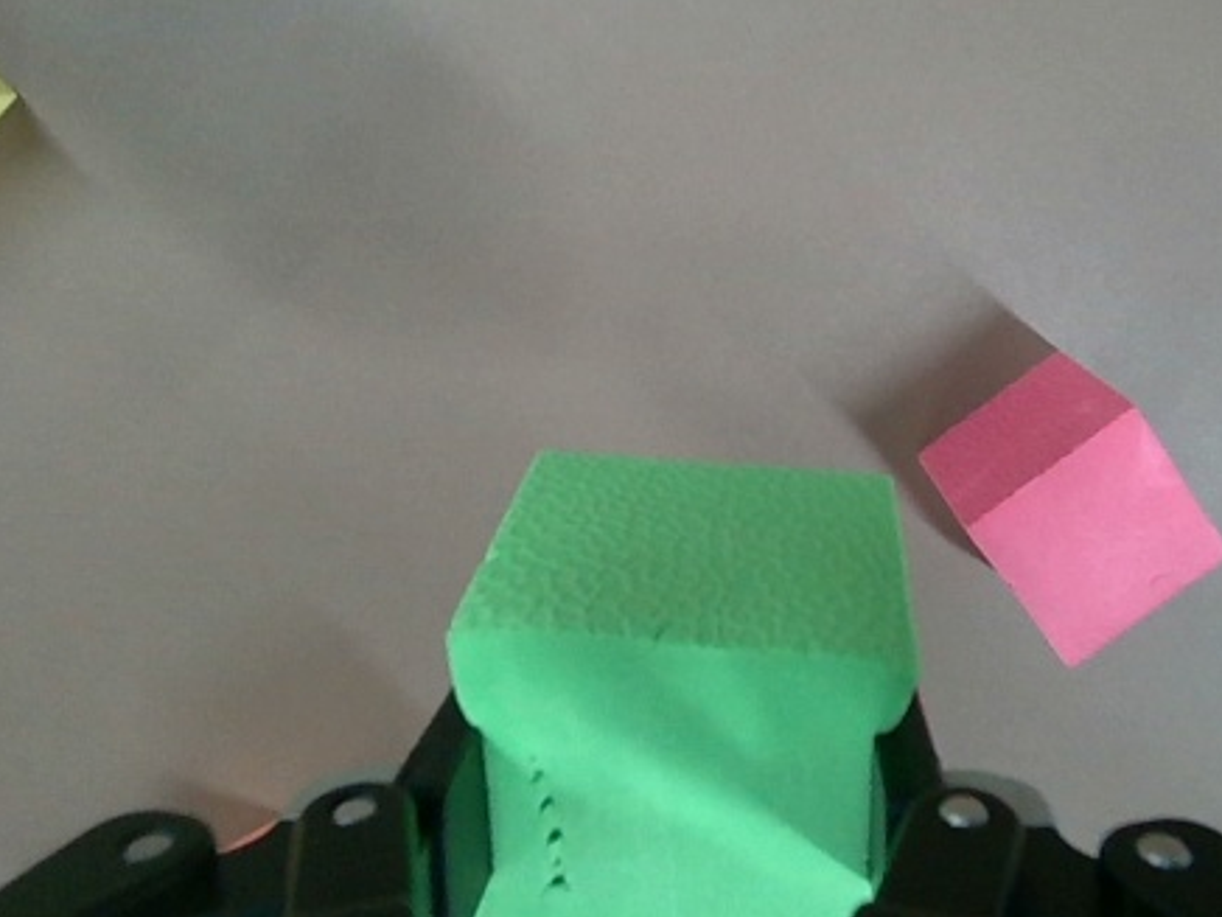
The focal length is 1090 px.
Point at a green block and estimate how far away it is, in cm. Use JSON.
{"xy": [679, 640], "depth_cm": 13.1}
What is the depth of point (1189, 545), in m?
0.315
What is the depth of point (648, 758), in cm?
13.6
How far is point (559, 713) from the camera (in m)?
0.135
